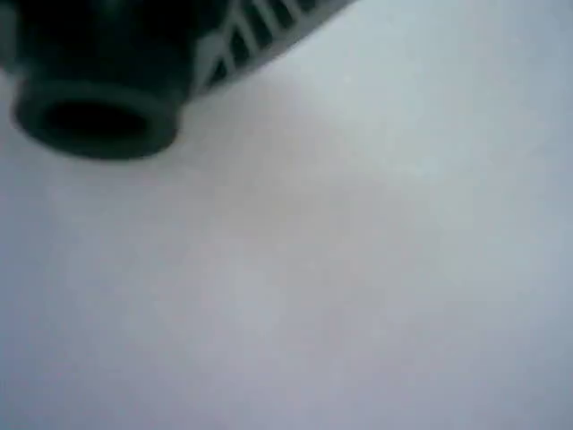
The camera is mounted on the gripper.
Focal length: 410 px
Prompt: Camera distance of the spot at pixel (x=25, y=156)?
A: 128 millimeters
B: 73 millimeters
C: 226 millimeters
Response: A

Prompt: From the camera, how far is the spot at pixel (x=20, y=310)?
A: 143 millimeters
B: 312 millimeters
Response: A

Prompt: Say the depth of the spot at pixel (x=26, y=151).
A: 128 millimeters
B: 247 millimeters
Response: A

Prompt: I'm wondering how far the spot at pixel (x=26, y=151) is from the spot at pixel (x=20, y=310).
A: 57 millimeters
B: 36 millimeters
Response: A

